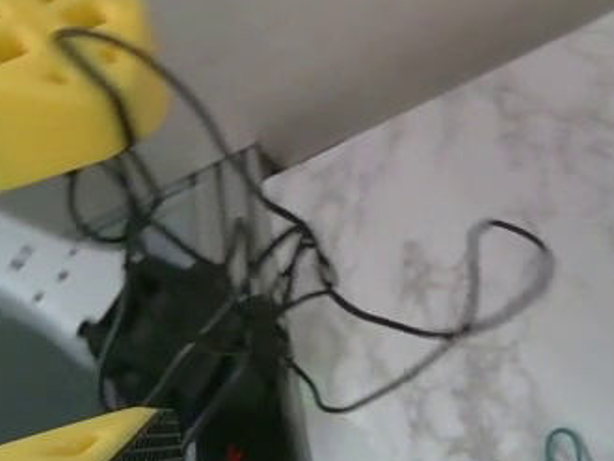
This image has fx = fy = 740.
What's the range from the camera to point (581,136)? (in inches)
About 22.8 in from the camera.
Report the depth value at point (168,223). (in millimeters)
Roughly 758 mm.
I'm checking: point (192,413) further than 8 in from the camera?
yes
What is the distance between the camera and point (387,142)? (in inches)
27.1 in from the camera.
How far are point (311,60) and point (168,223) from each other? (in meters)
About 0.217 m.
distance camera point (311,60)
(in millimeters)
Close to 722 mm.
